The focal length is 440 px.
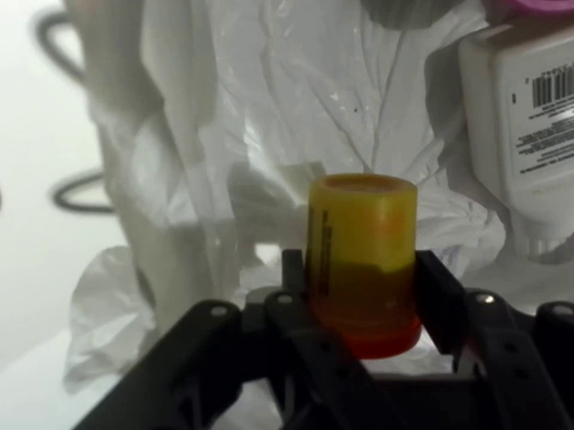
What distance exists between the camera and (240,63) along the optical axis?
6.57 inches

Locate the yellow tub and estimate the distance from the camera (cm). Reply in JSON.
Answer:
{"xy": [364, 224], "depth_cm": 13.6}

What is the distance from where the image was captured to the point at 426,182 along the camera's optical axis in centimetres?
20.5

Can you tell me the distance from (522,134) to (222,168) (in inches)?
4.60

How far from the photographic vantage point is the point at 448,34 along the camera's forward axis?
175 millimetres

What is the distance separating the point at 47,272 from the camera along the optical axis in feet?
0.738

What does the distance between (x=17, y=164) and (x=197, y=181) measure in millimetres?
84

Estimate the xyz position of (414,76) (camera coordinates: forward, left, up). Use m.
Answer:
(0.182, -0.052, 0.057)

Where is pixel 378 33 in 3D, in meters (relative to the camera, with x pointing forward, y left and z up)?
(0.173, -0.036, 0.071)

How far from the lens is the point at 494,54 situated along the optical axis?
15.4cm

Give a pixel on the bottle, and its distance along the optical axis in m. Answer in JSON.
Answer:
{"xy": [561, 113], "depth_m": 0.165}

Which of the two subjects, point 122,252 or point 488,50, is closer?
point 488,50

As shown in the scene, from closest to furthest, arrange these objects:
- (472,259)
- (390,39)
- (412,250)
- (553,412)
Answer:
(553,412) → (412,250) → (390,39) → (472,259)

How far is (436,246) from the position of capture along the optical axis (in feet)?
0.717

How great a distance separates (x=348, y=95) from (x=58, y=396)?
10.05 inches

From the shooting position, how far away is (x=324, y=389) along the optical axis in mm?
84

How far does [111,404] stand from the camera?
0.279ft

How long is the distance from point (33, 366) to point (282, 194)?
7.65 inches

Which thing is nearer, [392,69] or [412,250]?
[412,250]
